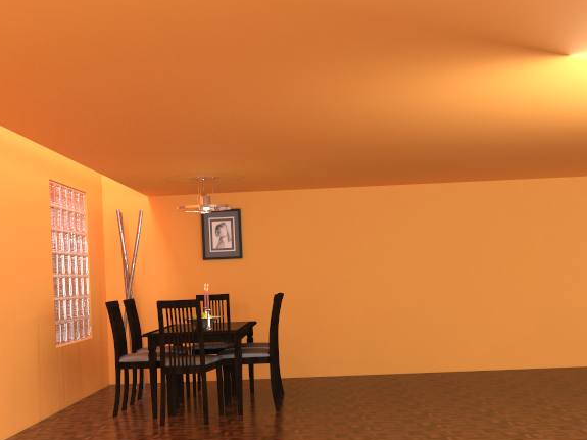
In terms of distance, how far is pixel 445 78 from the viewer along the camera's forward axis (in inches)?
151

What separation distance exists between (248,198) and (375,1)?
18.5 ft

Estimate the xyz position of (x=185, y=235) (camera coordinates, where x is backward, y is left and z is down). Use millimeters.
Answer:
(-8299, 994, 142)

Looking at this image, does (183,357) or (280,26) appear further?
(183,357)

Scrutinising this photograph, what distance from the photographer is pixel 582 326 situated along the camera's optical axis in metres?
8.17

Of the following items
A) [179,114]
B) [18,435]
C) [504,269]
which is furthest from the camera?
[504,269]

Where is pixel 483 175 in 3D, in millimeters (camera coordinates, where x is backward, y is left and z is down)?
(-7751, -1611, -378)

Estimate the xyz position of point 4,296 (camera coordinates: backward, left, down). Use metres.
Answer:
(-5.56, 1.79, 0.47)

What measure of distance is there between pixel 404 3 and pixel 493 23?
1.39 ft

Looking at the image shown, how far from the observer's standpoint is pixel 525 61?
3.59 m

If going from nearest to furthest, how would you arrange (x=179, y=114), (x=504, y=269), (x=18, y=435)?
1. (x=179, y=114)
2. (x=18, y=435)
3. (x=504, y=269)

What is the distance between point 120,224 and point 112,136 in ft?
10.4

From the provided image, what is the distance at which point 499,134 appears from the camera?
546cm

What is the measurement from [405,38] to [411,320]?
17.4ft

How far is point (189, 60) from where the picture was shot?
333cm

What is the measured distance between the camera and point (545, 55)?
138 inches

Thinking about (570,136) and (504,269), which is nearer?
(570,136)

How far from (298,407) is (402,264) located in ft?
7.77

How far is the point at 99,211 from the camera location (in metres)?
8.20

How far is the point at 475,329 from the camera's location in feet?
26.8

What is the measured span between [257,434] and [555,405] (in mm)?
2037

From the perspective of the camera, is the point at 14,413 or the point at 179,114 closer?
the point at 179,114

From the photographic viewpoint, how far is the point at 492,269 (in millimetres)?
8215
